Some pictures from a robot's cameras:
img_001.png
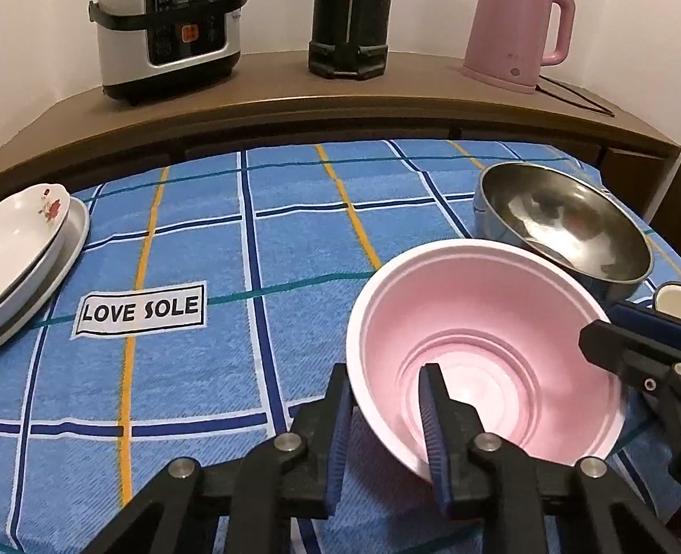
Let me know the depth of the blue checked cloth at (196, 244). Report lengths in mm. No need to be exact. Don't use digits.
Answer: Two hundred thirty-nine millimetres.
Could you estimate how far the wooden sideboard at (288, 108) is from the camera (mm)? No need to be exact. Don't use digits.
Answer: Three hundred fifty-five millimetres.
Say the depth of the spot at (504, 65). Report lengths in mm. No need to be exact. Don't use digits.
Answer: Four hundred sixty-seven millimetres.
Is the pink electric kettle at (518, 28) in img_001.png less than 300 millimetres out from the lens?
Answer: No.
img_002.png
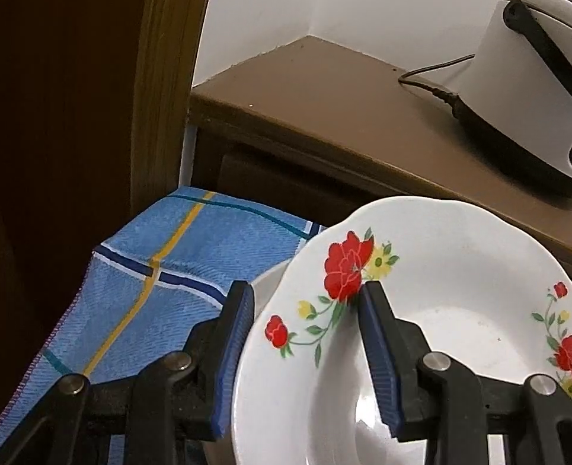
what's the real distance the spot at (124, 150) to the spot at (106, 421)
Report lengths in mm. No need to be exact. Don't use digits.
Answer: One hundred ninety-two millimetres.
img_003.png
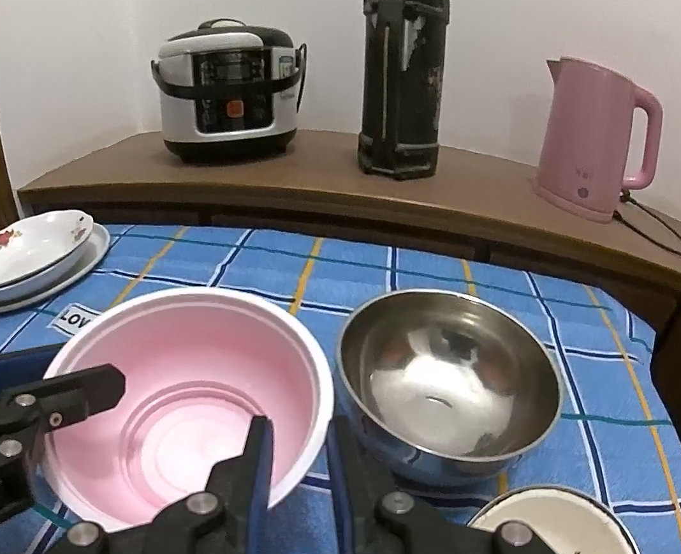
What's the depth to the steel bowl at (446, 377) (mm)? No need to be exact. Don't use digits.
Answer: Two hundred thirty-eight millimetres.
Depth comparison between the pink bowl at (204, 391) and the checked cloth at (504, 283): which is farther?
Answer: The checked cloth.
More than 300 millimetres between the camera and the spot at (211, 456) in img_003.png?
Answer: No.
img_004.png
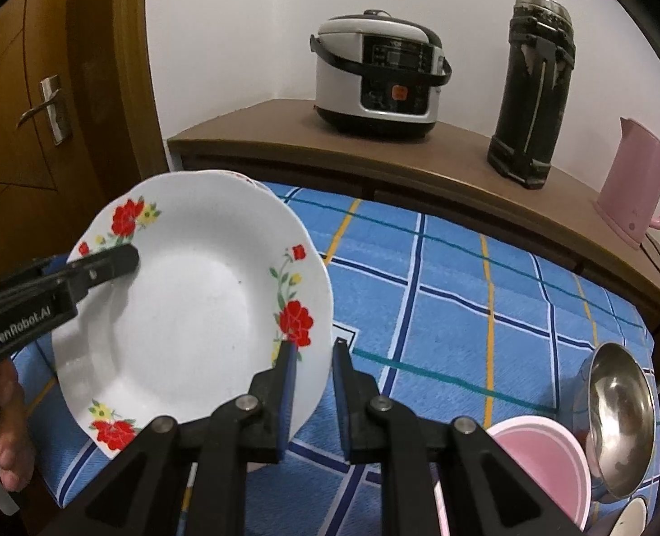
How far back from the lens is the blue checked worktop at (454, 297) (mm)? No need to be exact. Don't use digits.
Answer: Two hundred thirty millimetres.
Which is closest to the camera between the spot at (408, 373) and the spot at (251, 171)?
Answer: The spot at (408, 373).
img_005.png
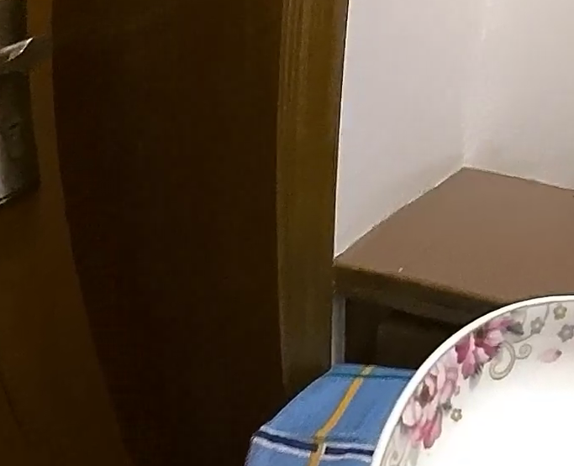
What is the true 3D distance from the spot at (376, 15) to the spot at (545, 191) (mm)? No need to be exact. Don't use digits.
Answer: Three hundred ninety-one millimetres.
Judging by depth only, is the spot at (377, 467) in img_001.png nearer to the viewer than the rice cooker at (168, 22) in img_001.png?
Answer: Yes.
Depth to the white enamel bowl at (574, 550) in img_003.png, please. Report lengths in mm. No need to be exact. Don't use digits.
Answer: One hundred thirty-five millimetres.
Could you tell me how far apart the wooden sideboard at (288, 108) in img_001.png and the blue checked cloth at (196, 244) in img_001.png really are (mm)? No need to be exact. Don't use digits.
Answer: Two hundred two millimetres.
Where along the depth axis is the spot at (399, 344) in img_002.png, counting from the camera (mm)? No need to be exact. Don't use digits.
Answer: Eighty-eight millimetres.
